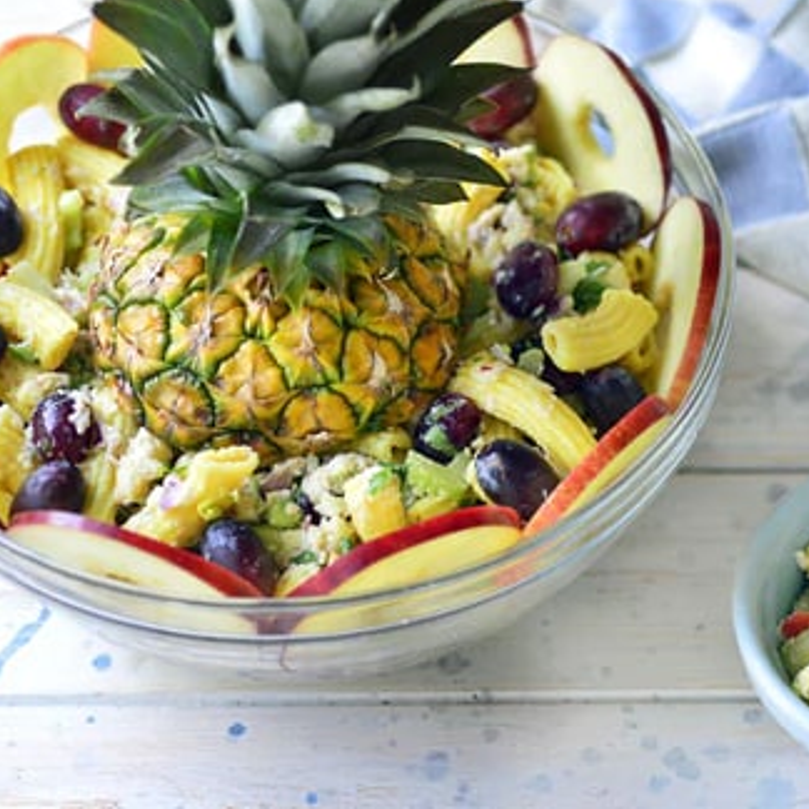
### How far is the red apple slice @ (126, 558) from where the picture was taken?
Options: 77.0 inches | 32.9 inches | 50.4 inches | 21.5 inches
32.9 inches

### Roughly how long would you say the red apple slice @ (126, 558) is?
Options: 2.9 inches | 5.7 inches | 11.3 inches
2.9 inches

